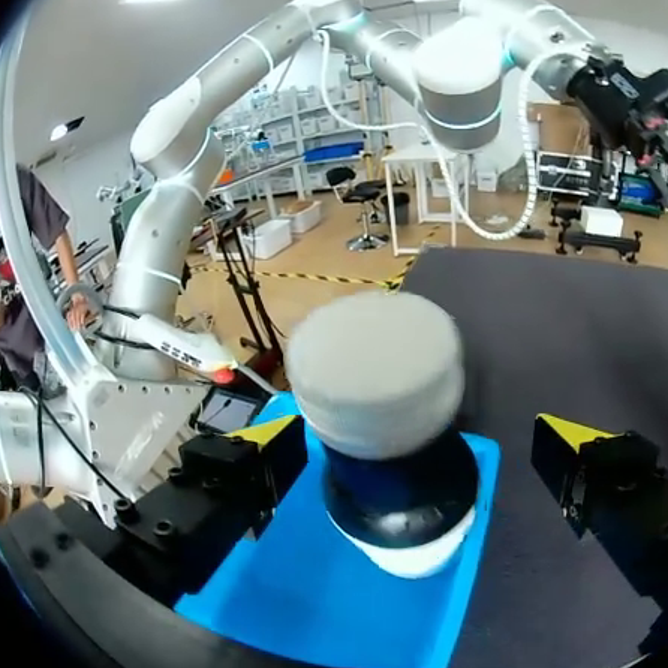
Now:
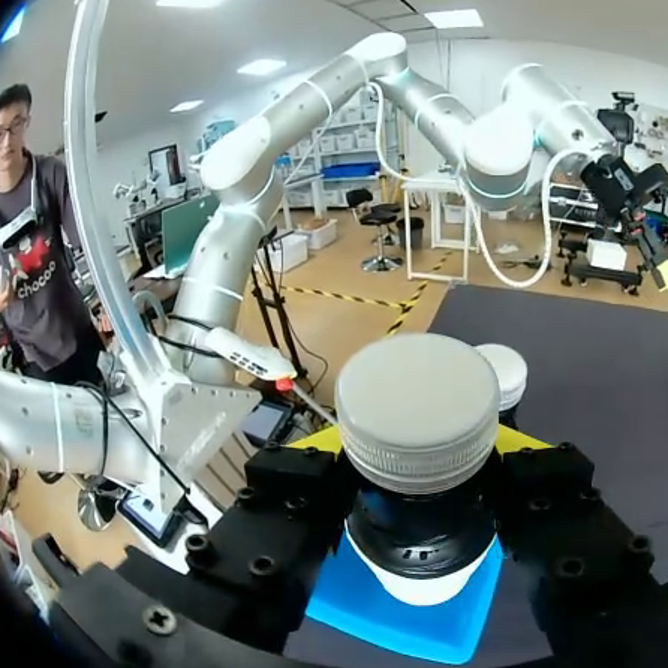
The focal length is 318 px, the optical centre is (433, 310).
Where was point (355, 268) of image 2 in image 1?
[340, 249]
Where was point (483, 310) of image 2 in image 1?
[459, 275]
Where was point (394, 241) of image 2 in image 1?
[380, 219]
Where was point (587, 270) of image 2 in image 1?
[582, 237]
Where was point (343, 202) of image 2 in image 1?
[326, 183]
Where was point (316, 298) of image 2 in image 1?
[300, 282]
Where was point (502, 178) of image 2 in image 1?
[464, 99]
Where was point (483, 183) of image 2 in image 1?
[443, 112]
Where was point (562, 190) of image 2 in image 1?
[551, 158]
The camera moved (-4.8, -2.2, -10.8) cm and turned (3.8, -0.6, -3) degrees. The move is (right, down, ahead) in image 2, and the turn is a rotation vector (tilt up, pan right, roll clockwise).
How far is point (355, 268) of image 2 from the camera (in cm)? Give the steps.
Match in image 1: (340, 249)
Lens distortion: small
With the camera's turn undone = (340, 249) rotated by (-3.8, 0.6, 3) degrees = (347, 266)
Disparity in x = 347 - 355 = -8 px, too small to triangulate
Estimated depth ≈ 259.6 cm
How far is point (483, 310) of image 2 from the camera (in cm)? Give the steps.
Match in image 1: (459, 275)
Lens distortion: small
With the camera's turn undone = (459, 275) rotated by (-3.8, 0.6, 3) degrees = (463, 298)
Disparity in x = 463 - 483 = -20 px
Pixels from centre = 463 - 433 = 30 px
Depth = (focal length · move right - pixels from centre · move ahead) / disparity = (318 · (-4.8) - 30 · (-10.8)) / (-20) = (-1526.4 - (-324)) / (-20) = -1202.4 / (-20) = 60.1 cm
